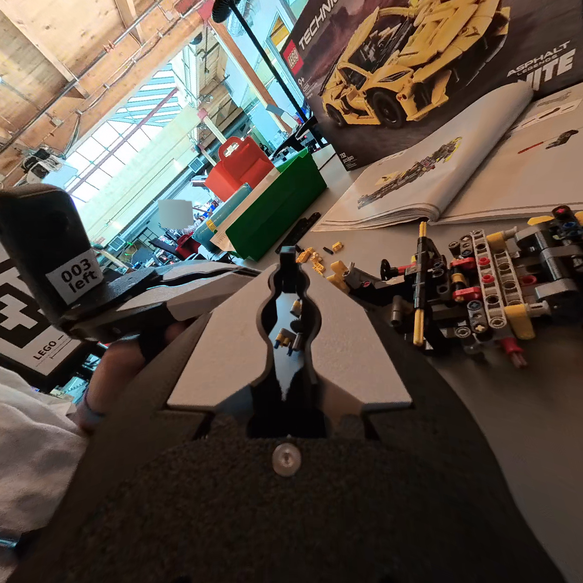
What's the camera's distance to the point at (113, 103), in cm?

392.5

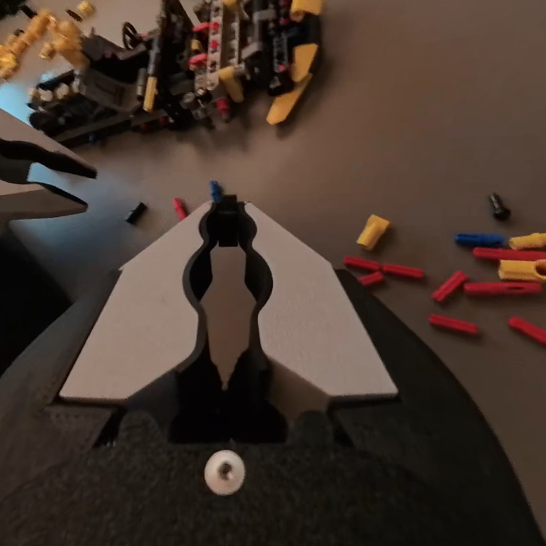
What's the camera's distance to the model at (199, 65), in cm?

19.7

